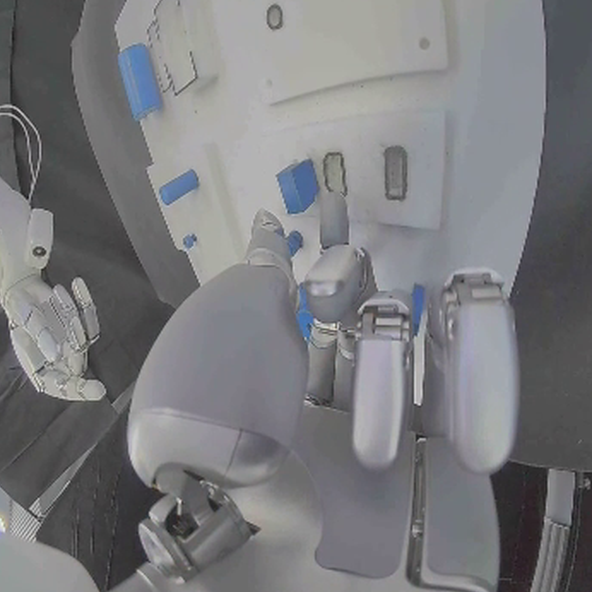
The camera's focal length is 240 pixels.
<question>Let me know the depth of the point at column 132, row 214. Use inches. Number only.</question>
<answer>17.5</answer>
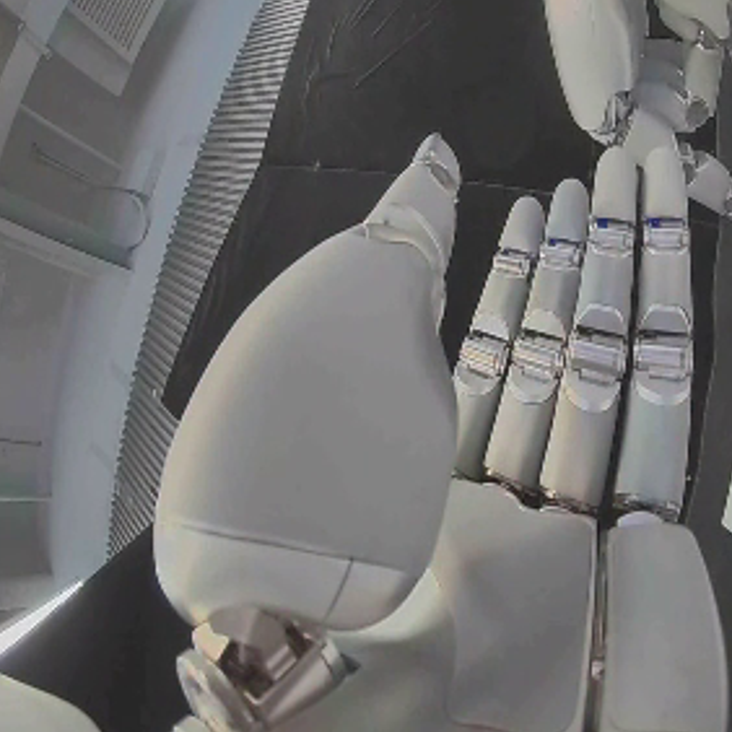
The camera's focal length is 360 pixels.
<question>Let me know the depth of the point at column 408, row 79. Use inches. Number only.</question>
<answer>31.7</answer>
